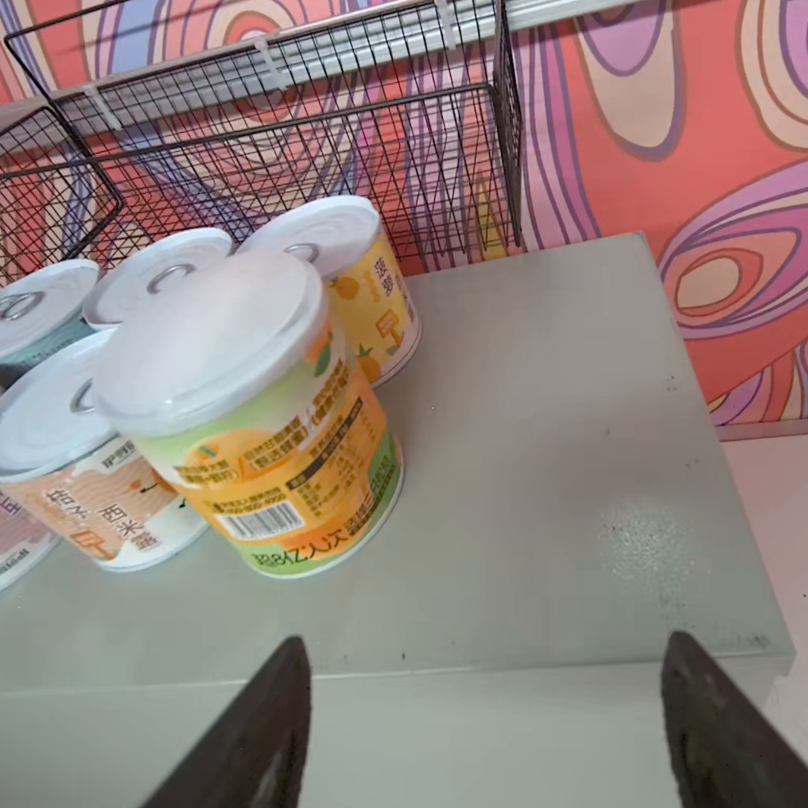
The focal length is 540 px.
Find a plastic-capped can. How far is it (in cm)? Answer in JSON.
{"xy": [48, 451], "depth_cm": 19.0}
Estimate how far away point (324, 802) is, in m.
0.289
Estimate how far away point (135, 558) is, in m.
0.216
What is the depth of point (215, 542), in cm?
22.1
